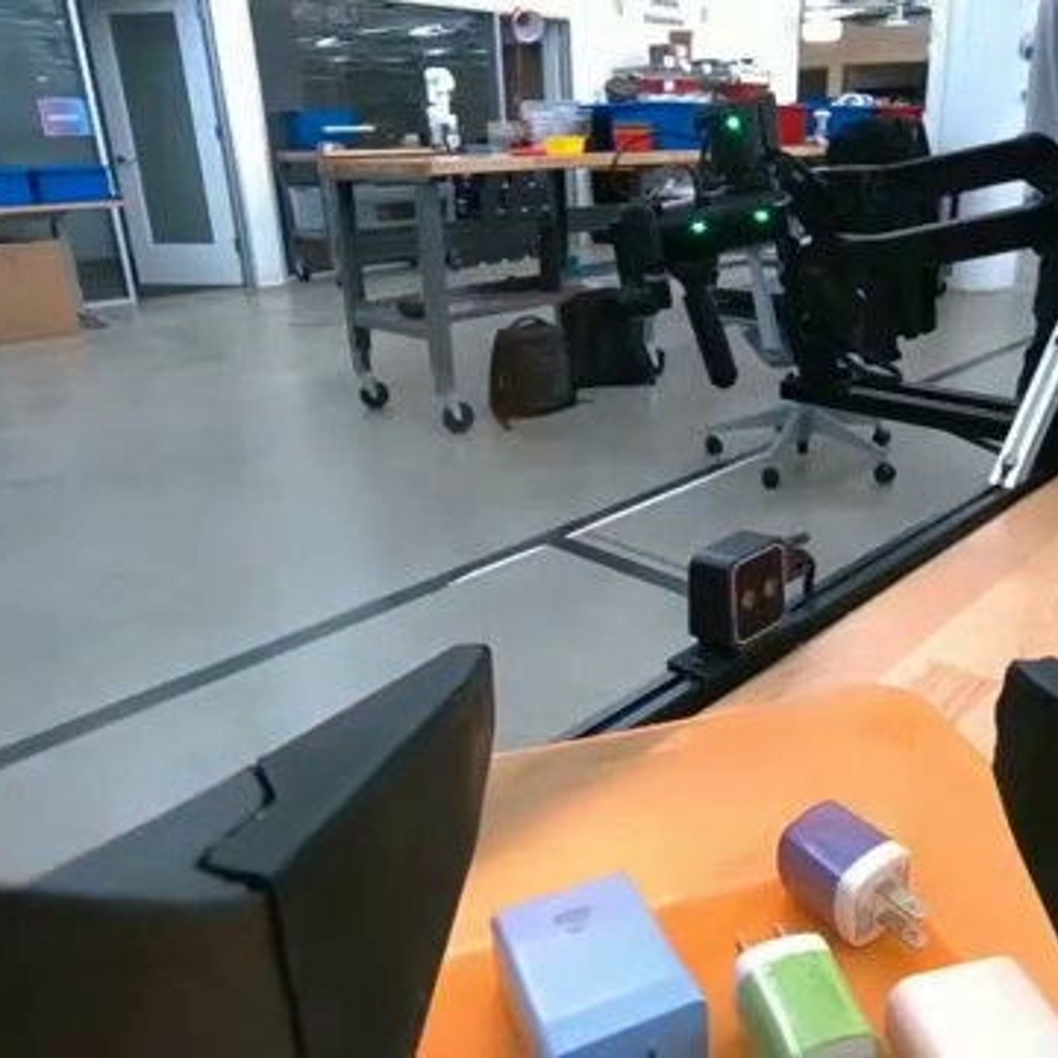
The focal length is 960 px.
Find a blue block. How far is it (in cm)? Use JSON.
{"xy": [595, 980], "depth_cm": 25.7}
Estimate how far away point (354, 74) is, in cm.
524.4
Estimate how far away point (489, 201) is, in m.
3.594
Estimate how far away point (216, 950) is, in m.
0.052
